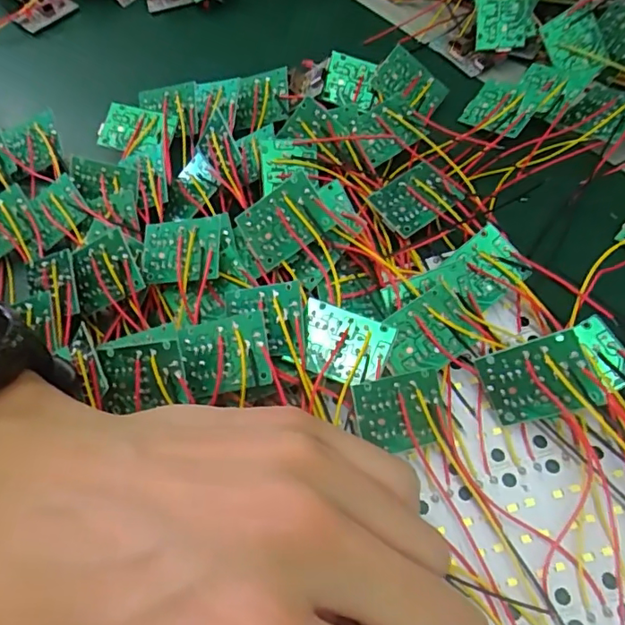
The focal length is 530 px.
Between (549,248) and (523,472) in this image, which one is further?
(549,248)

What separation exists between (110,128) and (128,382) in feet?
0.472

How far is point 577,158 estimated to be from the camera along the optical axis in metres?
0.240

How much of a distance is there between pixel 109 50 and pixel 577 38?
284 millimetres

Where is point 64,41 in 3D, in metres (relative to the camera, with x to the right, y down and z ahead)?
(-0.164, -0.180, 0.350)

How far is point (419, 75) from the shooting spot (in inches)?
10.48

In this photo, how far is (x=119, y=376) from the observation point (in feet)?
0.611

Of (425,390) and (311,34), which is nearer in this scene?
(425,390)

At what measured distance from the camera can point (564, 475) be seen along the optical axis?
0.596 ft

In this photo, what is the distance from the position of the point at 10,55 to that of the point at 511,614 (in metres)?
0.411

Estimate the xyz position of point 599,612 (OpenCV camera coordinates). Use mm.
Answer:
(88, 92, 162)

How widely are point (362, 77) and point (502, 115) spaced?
0.237 feet

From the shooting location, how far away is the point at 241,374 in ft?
0.599

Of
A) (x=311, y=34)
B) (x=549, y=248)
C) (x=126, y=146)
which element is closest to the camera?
(x=549, y=248)

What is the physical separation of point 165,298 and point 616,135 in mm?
214

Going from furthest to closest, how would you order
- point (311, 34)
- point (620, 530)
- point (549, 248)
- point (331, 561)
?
1. point (311, 34)
2. point (549, 248)
3. point (620, 530)
4. point (331, 561)

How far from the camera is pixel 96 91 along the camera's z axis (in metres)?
0.359

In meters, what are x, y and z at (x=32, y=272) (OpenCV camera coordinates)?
(-0.119, -0.017, 0.225)

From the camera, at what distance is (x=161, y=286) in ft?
0.720

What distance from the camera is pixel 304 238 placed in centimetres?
20.8

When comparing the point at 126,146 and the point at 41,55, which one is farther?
the point at 41,55

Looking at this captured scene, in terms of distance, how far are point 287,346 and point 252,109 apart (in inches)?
5.68

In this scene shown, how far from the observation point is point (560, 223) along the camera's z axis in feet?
0.759
